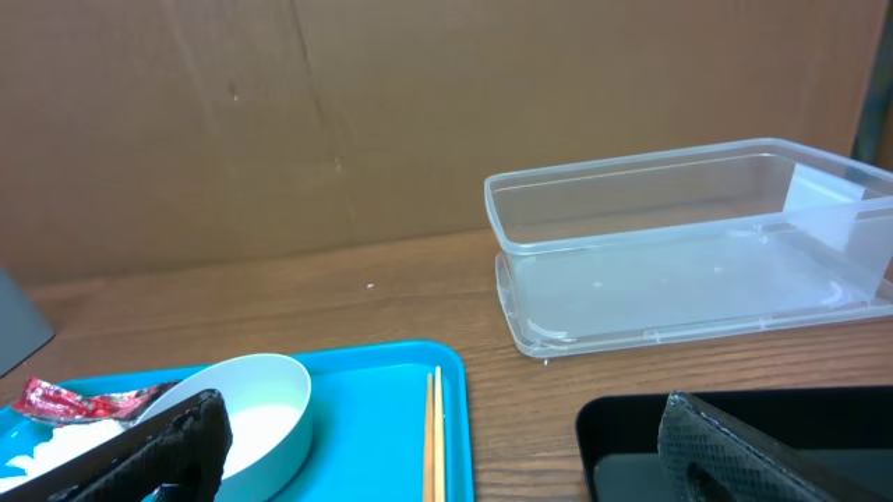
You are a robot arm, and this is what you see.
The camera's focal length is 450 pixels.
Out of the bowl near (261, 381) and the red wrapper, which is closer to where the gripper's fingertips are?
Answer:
the bowl
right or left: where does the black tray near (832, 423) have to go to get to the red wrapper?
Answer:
left
